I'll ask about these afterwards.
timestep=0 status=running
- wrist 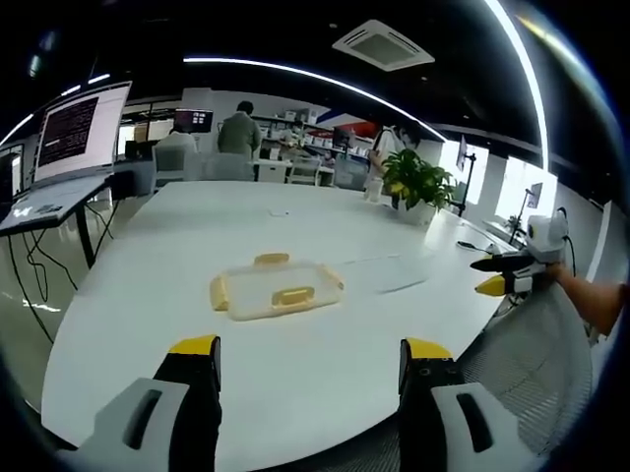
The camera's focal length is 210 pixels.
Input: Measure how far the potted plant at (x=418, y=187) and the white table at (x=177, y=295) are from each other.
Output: It comes to 909 millimetres.
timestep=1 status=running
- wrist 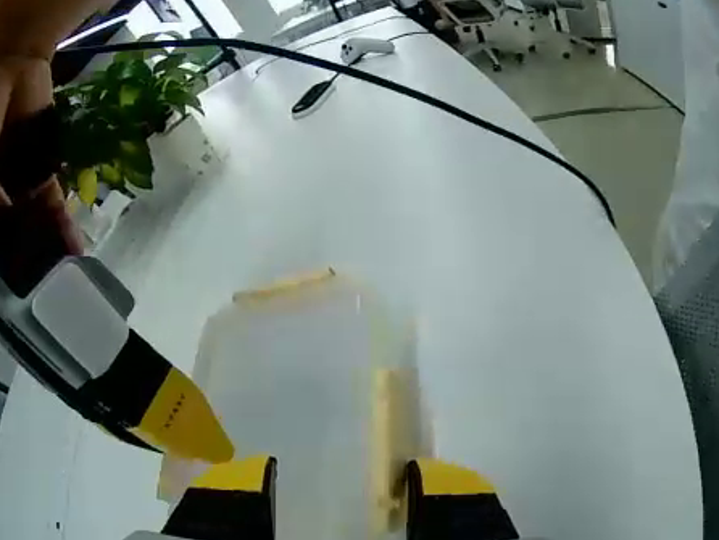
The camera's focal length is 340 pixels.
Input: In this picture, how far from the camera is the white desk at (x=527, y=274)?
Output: 209 millimetres, roughly.
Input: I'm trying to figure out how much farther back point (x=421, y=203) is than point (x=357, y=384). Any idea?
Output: Around 86 millimetres, I think.
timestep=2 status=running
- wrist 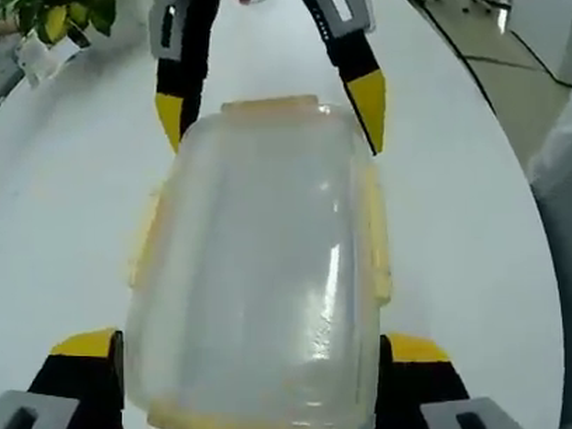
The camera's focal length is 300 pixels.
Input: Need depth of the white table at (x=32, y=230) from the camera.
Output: The depth is 259 millimetres.
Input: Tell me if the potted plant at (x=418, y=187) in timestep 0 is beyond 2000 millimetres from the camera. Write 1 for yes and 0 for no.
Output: 0
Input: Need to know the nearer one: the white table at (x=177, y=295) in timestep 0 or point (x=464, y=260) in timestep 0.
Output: The white table at (x=177, y=295) in timestep 0 is in front.
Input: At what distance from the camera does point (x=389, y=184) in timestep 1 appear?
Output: Around 326 millimetres.
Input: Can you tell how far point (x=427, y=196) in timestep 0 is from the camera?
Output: Looks like 798 millimetres.
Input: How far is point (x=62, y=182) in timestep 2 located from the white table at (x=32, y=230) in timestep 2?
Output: Approximately 72 millimetres.
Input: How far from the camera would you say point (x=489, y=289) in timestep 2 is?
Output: Depth: 165 millimetres.
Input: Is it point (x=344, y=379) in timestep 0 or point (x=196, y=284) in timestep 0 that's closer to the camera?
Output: Point (x=344, y=379) in timestep 0 sits closer.
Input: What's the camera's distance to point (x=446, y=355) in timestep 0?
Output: 78 millimetres, roughly.
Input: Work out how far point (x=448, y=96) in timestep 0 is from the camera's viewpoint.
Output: 2751 millimetres or so.
